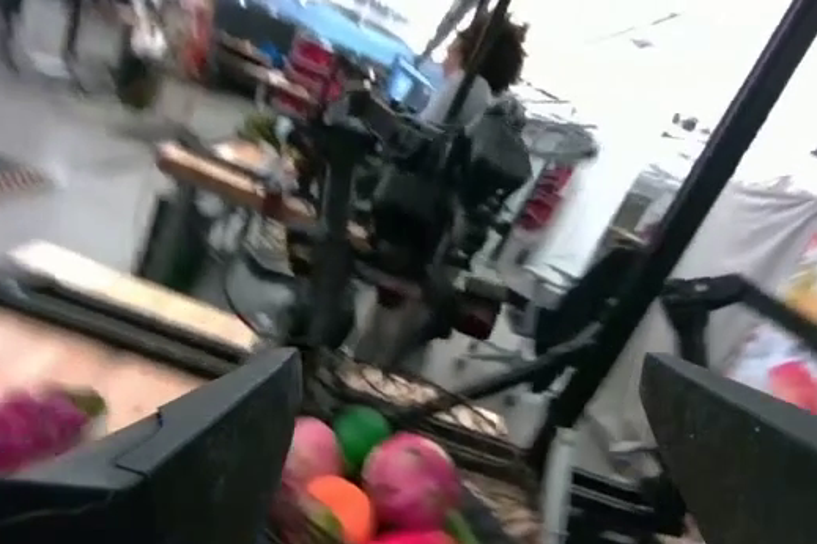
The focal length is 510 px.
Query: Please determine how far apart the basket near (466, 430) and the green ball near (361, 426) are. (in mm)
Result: 218 millimetres
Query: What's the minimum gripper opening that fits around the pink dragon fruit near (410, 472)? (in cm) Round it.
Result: 9 centimetres
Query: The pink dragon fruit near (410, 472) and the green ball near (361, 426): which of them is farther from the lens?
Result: the green ball
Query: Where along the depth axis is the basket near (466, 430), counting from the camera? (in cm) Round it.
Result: 72 centimetres
